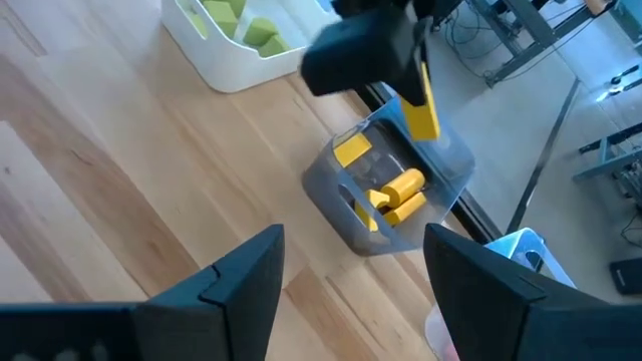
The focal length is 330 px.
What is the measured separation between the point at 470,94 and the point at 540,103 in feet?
3.831

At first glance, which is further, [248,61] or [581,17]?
[581,17]

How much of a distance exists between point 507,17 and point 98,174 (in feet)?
11.988

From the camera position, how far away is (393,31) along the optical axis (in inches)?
6.89

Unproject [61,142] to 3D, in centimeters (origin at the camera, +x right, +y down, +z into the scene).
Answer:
(-21.9, -3.2, 26.4)

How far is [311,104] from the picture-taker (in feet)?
1.401

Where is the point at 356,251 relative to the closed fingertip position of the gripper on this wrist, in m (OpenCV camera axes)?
(0.022, 0.059, 0.254)

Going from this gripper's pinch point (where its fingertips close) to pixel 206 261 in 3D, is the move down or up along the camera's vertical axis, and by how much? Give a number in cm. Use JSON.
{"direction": "down", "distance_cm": 5.2}

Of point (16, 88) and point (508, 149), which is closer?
point (16, 88)

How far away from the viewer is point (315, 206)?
1.202 ft

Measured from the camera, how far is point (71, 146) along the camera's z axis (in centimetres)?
26.7

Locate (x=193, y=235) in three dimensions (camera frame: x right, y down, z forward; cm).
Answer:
(-11.9, 4.8, 28.8)

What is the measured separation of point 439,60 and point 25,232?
2.774m

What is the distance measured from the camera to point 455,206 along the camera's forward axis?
1.561 ft

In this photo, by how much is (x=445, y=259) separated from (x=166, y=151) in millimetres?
289

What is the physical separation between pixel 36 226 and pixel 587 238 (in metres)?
3.405

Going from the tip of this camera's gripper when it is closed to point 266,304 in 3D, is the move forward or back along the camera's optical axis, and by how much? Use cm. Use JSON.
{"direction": "back", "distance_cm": 2.6}

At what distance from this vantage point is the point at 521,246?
43.4 cm

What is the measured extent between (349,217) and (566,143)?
12.201 ft

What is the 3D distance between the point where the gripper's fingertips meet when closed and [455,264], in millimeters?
34

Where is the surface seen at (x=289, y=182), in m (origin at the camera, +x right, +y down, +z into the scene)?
(-0.042, 0.000, 0.362)

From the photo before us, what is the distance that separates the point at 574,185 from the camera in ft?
9.607

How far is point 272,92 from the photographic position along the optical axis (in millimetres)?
400

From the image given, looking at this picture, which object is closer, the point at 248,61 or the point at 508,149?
the point at 248,61

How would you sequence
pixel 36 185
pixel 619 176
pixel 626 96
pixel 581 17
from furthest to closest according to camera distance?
pixel 626 96
pixel 619 176
pixel 581 17
pixel 36 185

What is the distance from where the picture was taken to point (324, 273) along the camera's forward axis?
33.8 centimetres

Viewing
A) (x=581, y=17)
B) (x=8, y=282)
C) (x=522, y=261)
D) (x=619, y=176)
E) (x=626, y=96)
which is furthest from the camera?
(x=626, y=96)
